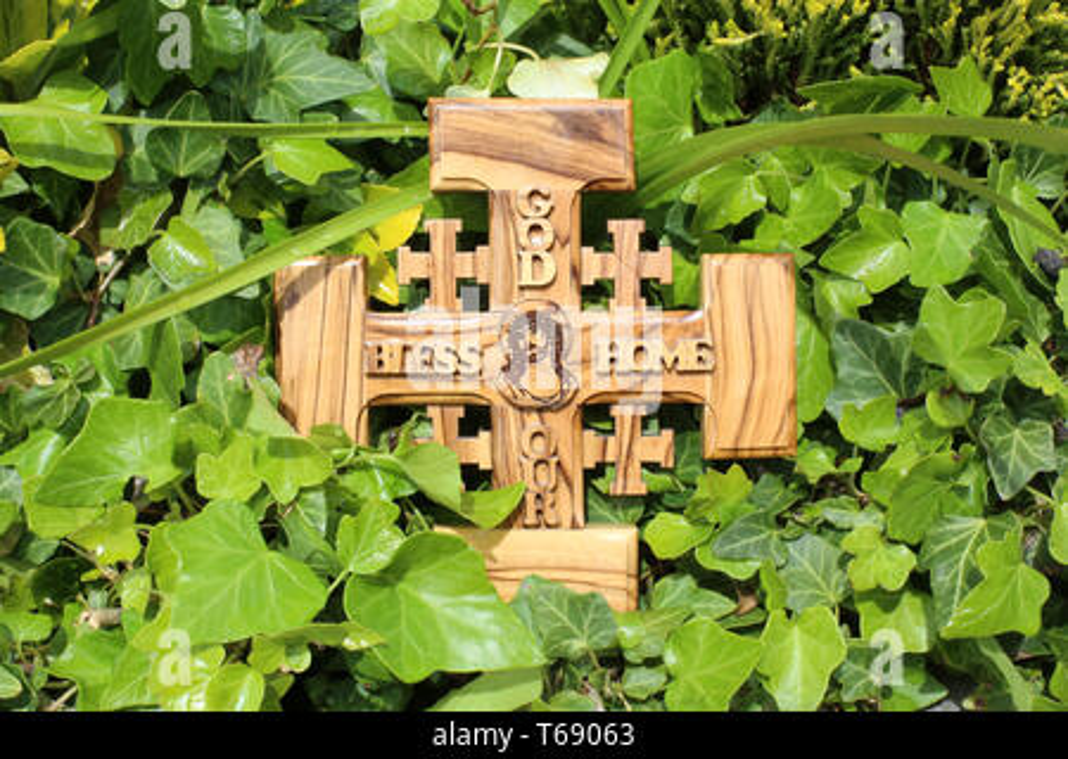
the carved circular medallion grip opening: 0.02 m
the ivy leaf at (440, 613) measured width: 0.05 m
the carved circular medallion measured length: 0.03 m
